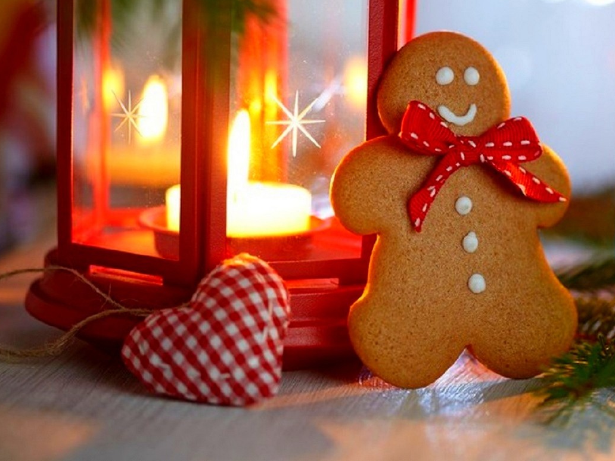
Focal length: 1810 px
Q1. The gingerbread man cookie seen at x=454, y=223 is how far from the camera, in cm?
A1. about 59.7 cm

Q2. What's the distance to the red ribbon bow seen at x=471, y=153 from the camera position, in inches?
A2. about 23.4 in

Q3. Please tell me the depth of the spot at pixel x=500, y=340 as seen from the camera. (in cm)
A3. about 59.6 cm

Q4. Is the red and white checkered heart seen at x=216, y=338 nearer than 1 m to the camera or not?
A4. yes

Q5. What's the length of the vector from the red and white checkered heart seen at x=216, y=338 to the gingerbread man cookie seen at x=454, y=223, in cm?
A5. about 8.8 cm

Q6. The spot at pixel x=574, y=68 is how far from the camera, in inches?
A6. about 34.9 in

